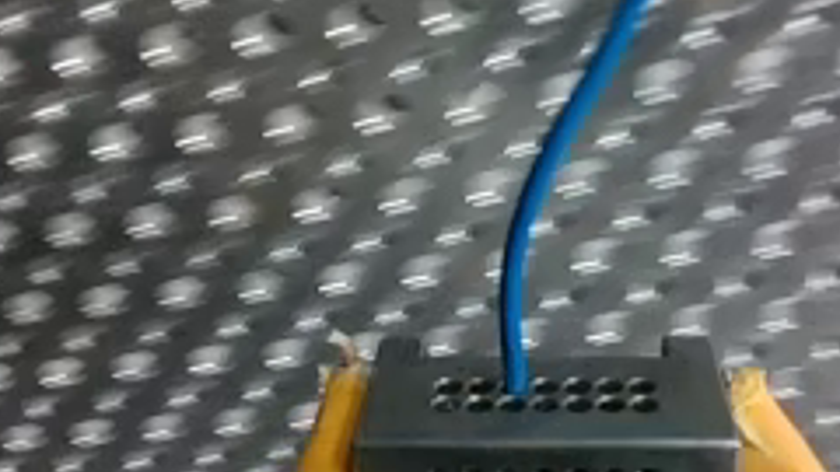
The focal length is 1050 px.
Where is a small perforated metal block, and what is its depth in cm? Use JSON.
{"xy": [610, 445], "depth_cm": 11.0}
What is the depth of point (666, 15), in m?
0.206
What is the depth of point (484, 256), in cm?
23.9
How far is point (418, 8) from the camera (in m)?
0.210
